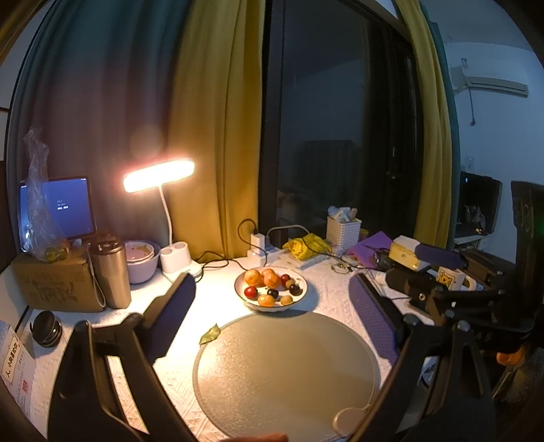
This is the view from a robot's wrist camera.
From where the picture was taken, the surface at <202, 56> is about thirty-eight centimetres away.
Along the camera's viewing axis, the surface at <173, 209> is fifty-four centimetres out.
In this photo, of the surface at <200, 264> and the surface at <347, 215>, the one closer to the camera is the surface at <200, 264>.
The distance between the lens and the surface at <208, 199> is fifty-six centimetres.
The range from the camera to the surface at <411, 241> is fifty-three centimetres.
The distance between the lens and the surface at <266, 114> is sixty-four centimetres.
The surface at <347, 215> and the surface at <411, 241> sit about twenty-six centimetres from each other.
